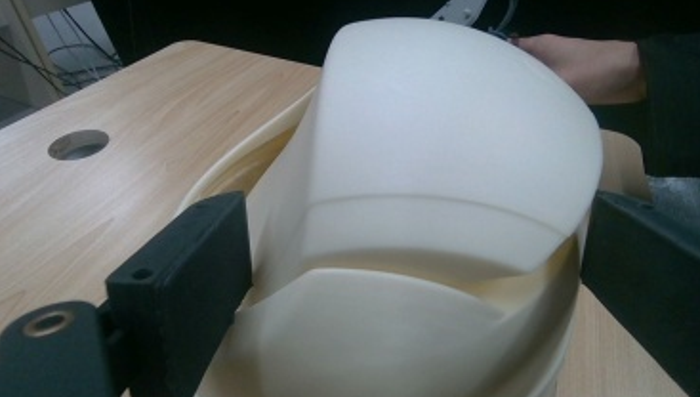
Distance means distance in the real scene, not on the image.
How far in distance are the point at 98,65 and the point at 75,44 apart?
0.104m

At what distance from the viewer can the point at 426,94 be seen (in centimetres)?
10.2

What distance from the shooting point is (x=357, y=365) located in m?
0.073

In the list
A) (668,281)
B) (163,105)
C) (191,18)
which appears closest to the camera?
(668,281)

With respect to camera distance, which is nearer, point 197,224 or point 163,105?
point 197,224

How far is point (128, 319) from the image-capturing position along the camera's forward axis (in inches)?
2.62

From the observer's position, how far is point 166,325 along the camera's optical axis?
0.218 ft

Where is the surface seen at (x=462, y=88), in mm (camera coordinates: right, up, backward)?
(29, 28, -105)

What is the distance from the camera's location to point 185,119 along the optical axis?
1.440 feet

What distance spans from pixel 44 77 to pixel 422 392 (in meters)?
1.787

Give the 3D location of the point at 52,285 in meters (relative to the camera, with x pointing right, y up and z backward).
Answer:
(-0.196, -0.057, -0.284)

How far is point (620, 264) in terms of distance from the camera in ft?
0.268

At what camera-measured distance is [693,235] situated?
0.232ft

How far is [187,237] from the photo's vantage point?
7.7 cm

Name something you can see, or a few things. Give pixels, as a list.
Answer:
- cream helmet [426, 218]

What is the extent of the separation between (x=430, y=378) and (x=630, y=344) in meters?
0.255

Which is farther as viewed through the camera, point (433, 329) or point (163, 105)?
point (163, 105)

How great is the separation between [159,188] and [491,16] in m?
0.305
